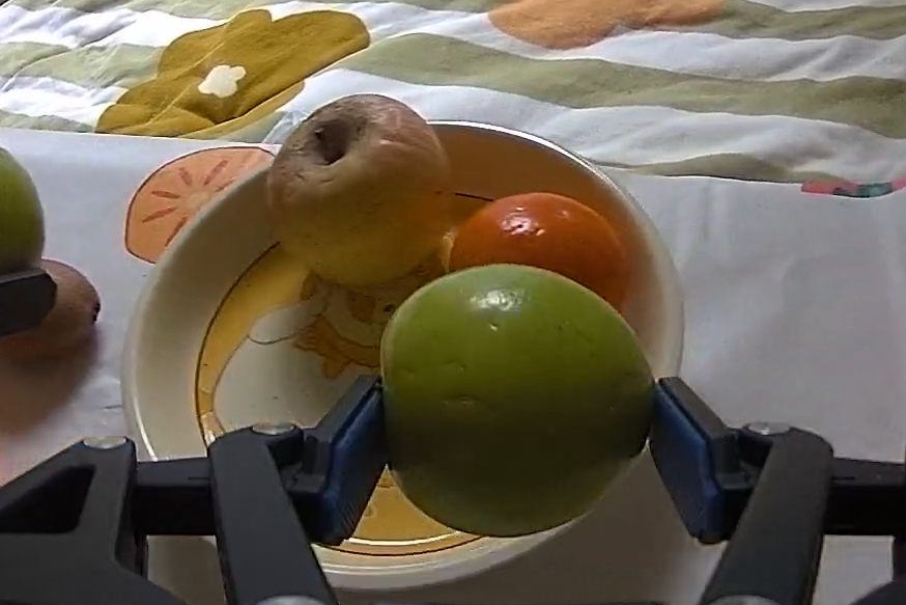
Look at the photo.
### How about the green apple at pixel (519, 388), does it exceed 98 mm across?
No.

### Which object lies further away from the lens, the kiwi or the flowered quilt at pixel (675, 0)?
The flowered quilt.

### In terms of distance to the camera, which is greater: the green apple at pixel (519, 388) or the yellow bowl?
The yellow bowl.

